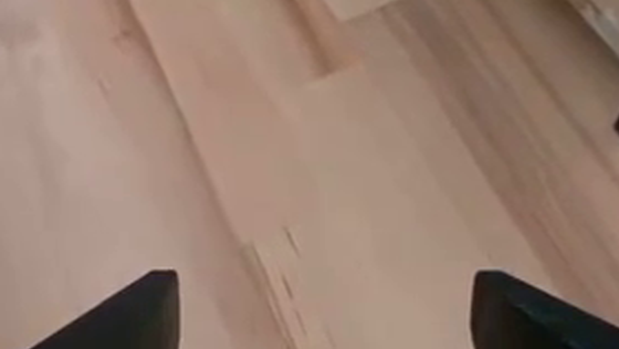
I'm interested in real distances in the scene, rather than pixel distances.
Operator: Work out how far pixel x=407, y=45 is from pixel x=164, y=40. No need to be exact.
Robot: About 5 inches.
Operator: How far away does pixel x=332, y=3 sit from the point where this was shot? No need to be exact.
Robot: About 15 inches.
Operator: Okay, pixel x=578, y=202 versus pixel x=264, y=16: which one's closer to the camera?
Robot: Pixel x=578, y=202.
